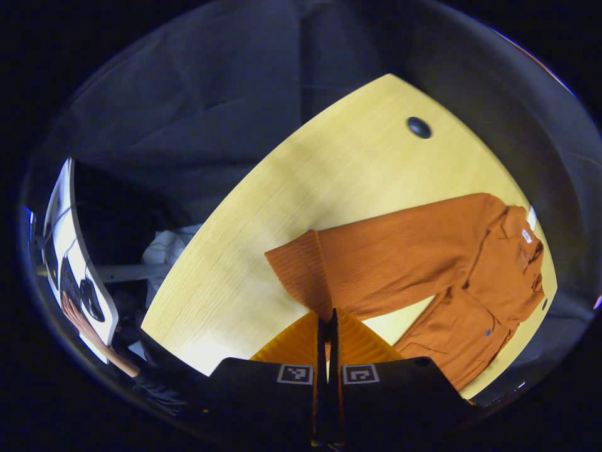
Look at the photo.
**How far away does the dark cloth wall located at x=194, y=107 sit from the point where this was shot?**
Around 383 mm.

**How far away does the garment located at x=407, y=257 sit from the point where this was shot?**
Around 236 mm.

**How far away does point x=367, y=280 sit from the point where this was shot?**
Around 234 mm.

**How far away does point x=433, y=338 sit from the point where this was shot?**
Around 215 mm.

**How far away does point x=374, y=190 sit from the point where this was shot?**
Around 249 mm.

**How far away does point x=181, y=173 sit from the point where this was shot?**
Around 715 mm.

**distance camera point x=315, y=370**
Around 68 mm.

